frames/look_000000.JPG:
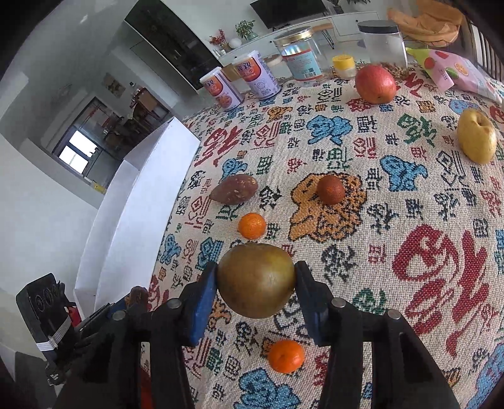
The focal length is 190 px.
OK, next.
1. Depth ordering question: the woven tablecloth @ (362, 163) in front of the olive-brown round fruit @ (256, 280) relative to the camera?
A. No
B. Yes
A
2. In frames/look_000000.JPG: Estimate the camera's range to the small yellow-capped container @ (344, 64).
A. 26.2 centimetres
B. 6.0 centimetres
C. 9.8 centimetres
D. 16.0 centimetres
A
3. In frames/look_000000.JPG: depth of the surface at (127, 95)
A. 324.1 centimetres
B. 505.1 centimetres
A
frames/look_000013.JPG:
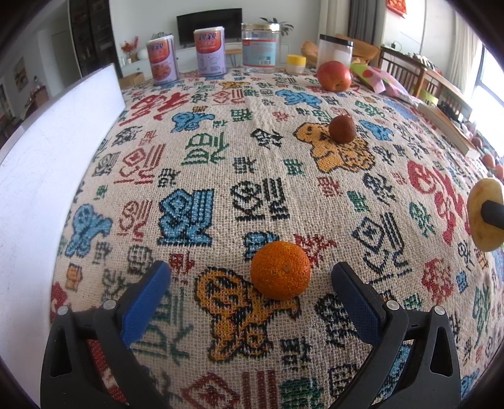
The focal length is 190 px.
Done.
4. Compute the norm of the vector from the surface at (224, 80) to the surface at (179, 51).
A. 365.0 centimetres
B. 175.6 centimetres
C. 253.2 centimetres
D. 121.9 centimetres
C
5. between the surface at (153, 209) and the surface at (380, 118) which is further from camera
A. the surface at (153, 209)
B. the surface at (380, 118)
B
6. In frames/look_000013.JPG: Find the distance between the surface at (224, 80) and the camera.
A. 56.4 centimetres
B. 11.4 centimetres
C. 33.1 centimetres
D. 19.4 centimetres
C
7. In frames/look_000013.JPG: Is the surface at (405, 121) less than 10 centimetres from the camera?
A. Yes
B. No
B
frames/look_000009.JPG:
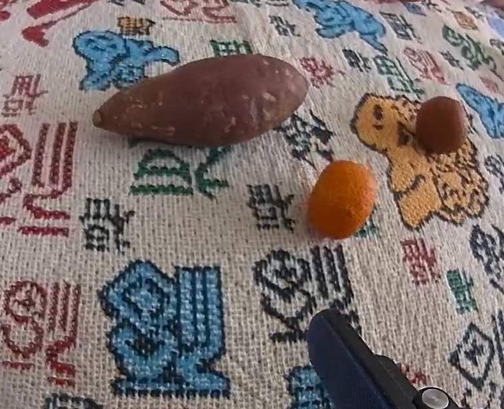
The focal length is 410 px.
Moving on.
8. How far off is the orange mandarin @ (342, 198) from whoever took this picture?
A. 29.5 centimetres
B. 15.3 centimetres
B
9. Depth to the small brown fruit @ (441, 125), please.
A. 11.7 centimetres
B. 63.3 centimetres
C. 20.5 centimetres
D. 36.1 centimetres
C
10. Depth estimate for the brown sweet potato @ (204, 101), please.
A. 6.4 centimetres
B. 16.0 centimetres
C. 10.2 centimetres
B
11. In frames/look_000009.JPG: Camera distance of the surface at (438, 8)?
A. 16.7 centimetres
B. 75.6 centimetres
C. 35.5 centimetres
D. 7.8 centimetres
C
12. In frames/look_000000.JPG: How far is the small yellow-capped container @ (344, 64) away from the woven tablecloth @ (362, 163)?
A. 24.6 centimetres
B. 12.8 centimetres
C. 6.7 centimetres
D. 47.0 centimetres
A
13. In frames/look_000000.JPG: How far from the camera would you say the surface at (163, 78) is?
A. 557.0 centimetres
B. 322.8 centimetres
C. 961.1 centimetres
B
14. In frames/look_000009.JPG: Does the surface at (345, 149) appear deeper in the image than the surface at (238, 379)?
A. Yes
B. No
A
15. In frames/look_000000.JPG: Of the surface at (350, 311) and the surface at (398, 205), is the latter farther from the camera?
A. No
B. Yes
B
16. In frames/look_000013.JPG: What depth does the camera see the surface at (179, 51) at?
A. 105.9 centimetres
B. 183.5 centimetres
B
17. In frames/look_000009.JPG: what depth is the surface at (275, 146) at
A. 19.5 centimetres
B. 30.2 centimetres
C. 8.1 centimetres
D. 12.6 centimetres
A
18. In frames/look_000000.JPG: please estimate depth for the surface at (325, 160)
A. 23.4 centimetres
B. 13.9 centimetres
A
